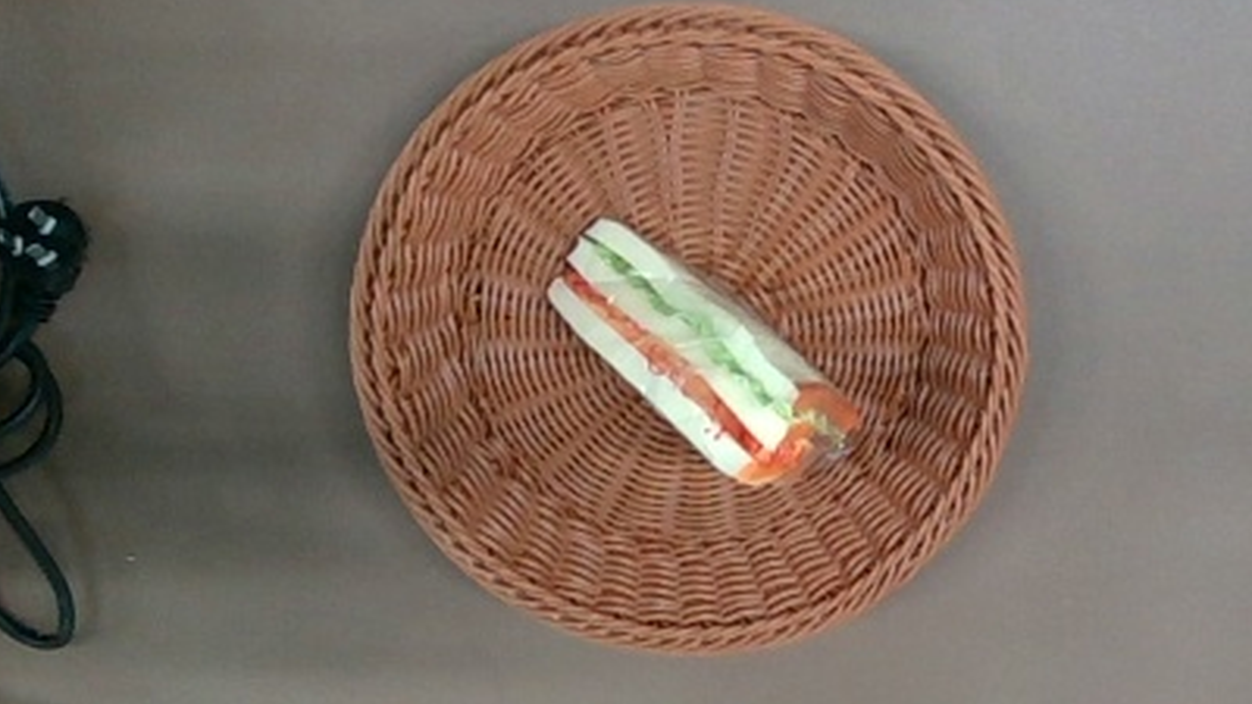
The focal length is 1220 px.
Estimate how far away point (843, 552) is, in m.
0.579
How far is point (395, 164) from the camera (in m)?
0.503
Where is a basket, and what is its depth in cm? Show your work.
Position in the image: (474, 455)
Edge pixels: (352, 330), (1025, 330)
Size in the image = 1025 - 352 = 673 px
Physical size ≈ 29.2 cm
Depth = focal length · physical size / size in the image = 1220 · 29.2 / 673 = 52.9 cm
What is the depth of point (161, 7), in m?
0.532
